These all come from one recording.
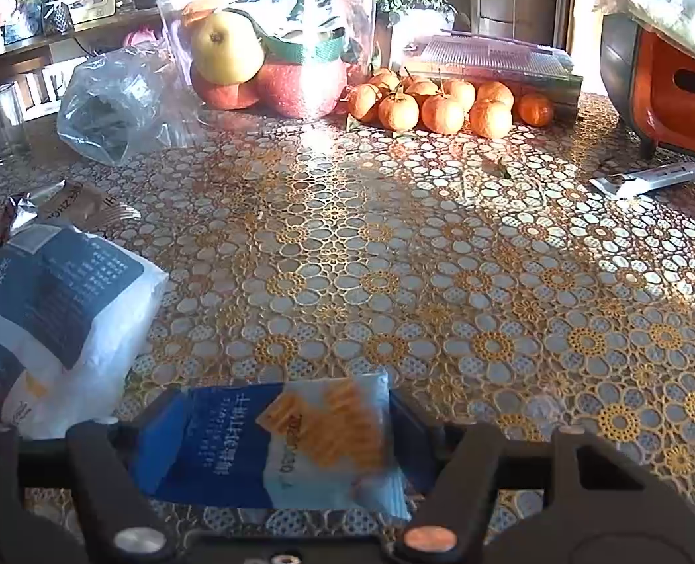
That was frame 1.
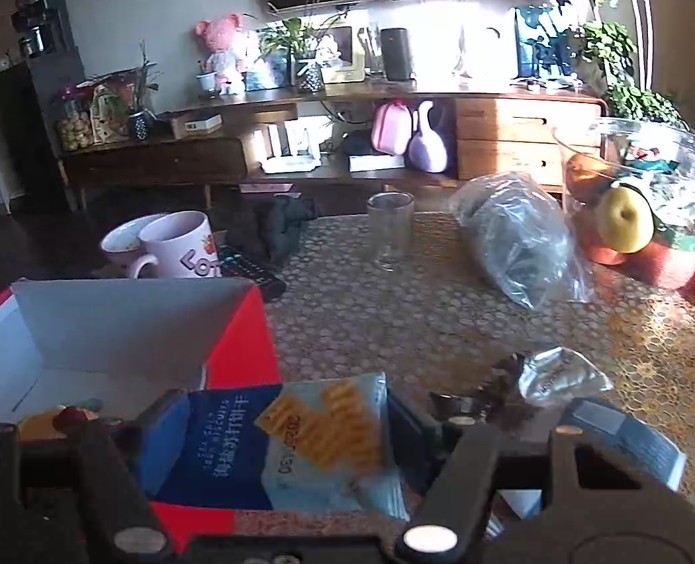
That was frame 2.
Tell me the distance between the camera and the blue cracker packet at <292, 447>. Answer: 4.9 inches
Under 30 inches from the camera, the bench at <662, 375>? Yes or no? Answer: yes
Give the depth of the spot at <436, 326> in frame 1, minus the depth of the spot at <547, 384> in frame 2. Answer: -4.8 inches
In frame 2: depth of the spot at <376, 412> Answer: 5.0 inches
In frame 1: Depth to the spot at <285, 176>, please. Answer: 13.9 inches
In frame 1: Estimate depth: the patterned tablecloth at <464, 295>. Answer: 9.6 inches
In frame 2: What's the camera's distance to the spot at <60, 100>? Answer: 84.1 inches
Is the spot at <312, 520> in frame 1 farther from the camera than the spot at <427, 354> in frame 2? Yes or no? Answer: no
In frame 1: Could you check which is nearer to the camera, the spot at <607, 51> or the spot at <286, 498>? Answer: the spot at <286, 498>
